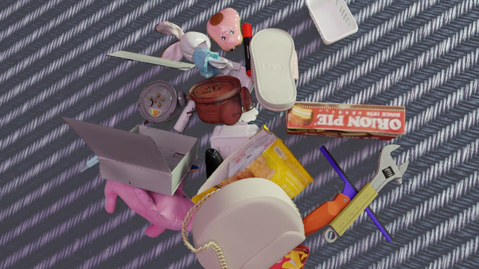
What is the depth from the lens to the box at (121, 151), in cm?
67.1
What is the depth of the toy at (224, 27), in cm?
84.9
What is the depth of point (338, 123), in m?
0.721
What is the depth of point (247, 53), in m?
0.825
